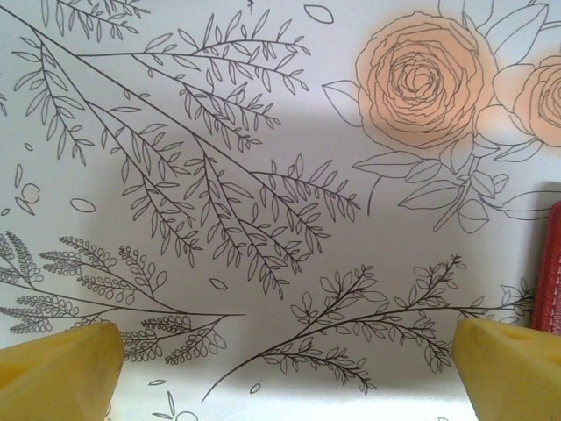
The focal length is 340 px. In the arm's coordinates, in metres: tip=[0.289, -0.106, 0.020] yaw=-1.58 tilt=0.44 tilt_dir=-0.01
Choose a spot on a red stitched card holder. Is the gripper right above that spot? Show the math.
Red stitched card holder: at (546, 316)
Spot straight below the gripper: (289, 325)
Offset right in the image ≈ 0.073 m
Offset up in the image ≈ 0.004 m
Image right, in the arm's axes = (cos(yaw), sin(yaw)) = (cos(-1.58), sin(-1.58)) = (-0.009, -1.000)
Image up, in the arm's axes = (-sin(yaw), cos(yaw)) = (1.000, -0.009)
Move = offset right × image right + offset up × image up = 0.073 × (-0.009, -1.000) + 0.004 × (1.000, -0.009) = (0.003, -0.073) m
Target = tip + move = (0.289, -0.106) + (0.003, -0.073) = (0.292, -0.179) m
Length of the move = √(0.003² + (-0.073)²) = 0.073 m
Lined up (within 0.02 m)? 0.073 ≥ 0.02, so no
